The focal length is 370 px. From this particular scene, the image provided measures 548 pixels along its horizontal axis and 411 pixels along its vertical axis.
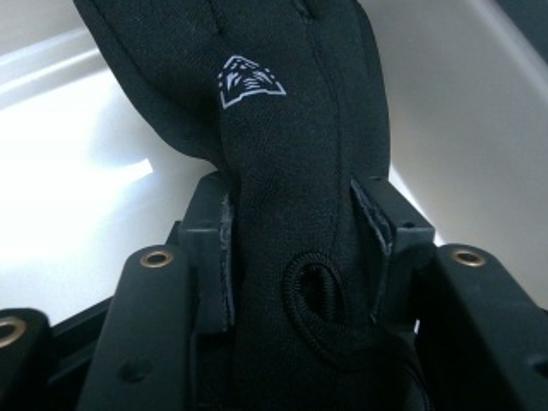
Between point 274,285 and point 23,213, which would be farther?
point 23,213

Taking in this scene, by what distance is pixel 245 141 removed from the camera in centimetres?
9.4

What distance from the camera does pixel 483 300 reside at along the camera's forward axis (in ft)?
0.216

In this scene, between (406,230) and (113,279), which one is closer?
(406,230)

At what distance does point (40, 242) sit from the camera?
0.142 m

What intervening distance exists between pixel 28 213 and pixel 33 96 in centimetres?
5.2

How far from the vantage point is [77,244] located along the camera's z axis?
0.473 ft

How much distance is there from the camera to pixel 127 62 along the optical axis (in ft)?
0.355

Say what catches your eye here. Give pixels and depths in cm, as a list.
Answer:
- glove (295, 172): 9.1 cm

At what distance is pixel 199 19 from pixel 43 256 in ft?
0.348

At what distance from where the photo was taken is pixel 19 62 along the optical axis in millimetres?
157

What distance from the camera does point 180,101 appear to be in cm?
11.0

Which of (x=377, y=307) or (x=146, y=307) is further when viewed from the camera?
(x=377, y=307)

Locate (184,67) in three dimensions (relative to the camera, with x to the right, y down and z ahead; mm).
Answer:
(-25, -39, 103)

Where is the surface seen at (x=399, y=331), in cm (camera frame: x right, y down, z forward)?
(2.9, 2.9, 8.5)

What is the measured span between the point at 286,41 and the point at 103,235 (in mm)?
101

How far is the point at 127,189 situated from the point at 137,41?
0.220 ft

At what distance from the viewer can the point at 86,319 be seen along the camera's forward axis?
0.068m
